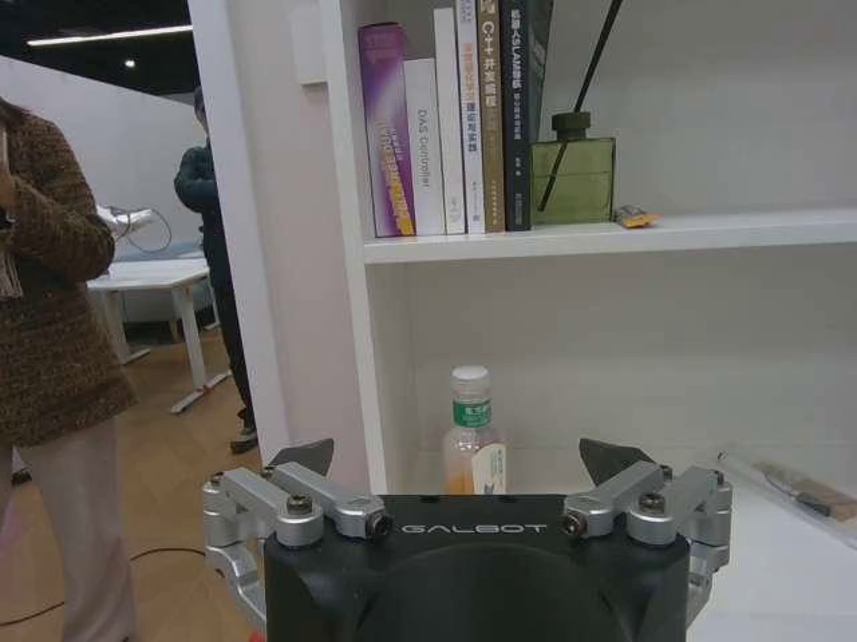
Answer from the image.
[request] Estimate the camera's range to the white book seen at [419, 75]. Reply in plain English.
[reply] Somewhere near 50.6 centimeters.
